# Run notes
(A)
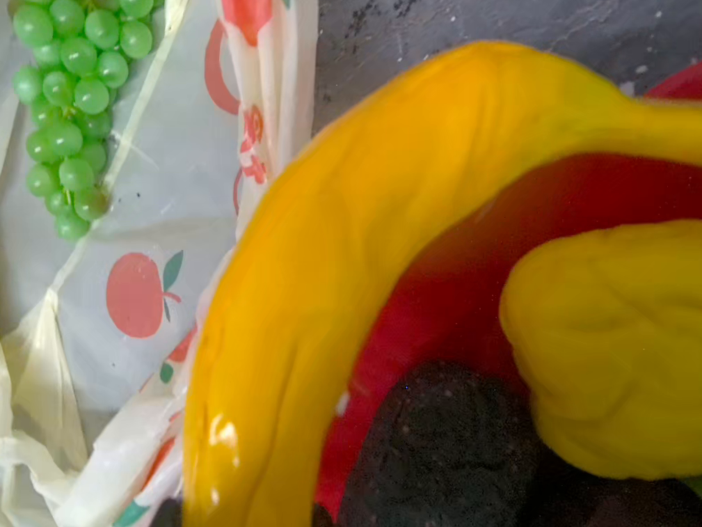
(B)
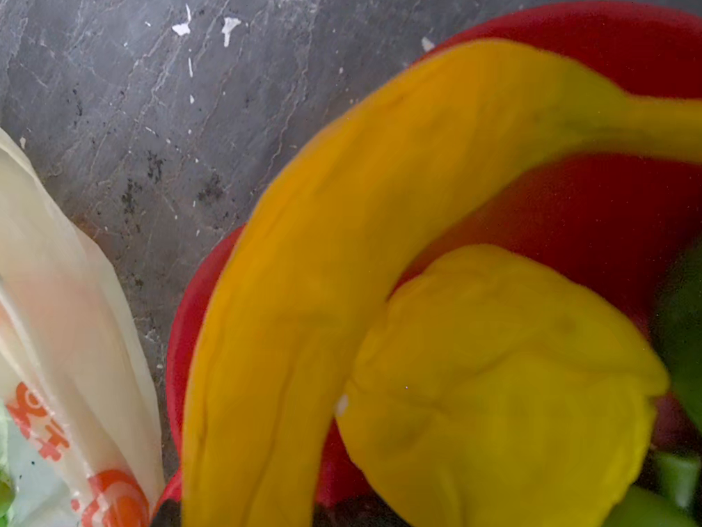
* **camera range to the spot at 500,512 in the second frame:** 10.4 cm
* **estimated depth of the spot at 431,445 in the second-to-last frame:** 15.0 cm
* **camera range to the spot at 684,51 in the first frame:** 19.1 cm
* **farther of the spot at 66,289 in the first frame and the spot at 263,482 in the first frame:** The spot at 66,289 in the first frame
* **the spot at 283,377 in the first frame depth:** 7.2 cm
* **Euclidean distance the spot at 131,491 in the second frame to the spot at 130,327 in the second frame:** 6.7 cm
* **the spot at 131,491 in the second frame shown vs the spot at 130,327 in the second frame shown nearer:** The spot at 131,491 in the second frame shown
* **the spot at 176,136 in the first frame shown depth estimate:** 24.7 cm
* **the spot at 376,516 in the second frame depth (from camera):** 13.5 cm
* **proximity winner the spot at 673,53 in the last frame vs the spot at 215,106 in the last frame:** The spot at 673,53 in the last frame
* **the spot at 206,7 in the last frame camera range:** 19.0 cm
